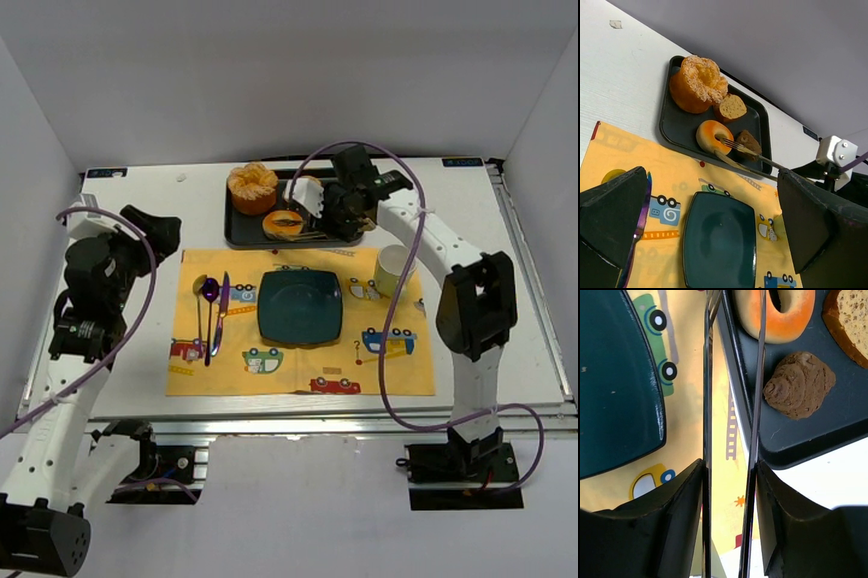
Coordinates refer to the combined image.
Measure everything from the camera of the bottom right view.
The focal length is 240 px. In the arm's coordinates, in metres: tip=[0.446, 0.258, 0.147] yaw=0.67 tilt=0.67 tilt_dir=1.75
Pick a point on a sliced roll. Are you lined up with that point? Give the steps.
Sliced roll: at (863, 323)
Spot straight below the gripper: (695, 420)
Error right in the image: about 0.191 m
Error up in the image: about 0.106 m
Image right, in the arm's axes = (cos(yaw), sin(yaw)) = (cos(0.67), sin(0.67)) = (0.784, 0.621)
Image up, in the arm's axes = (-sin(yaw), cos(yaw)) = (-0.621, 0.784)
Move = error right * image right + error up * image up = 0.191 * (0.784, 0.621) + 0.106 * (-0.621, 0.784) = (0.084, 0.202) m
Goal = tip + move = (0.446, 0.258) + (0.084, 0.202) = (0.530, 0.460) m
Length of the move = sqrt(0.084^2 + 0.202^2) = 0.219 m
Lined up (within 0.02 m)? 0.219 >= 0.02, so no
